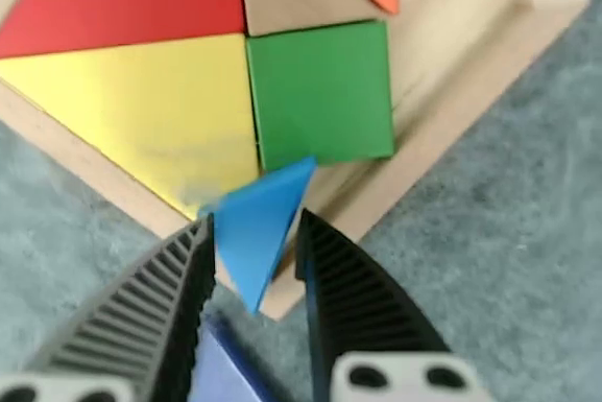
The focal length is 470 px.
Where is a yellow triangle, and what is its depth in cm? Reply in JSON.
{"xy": [143, 109], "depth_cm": 12.6}
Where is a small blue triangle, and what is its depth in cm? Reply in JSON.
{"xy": [261, 216], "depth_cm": 12.1}
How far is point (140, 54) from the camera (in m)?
0.122
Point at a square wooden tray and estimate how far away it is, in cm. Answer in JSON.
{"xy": [482, 67], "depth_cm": 12.6}
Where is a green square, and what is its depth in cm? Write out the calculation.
Location: (320, 93)
Endpoints: (253, 104), (390, 87)
Span in the image = √((390 - 253)² + (104 - 87)²) = 138 px
Physical span ≈ 3.6 cm
Distance = focal length · physical span / span in the image = 470 · 3.6 / 138 = 12.3 cm
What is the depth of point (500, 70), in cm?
12.6
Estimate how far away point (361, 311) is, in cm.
9.0
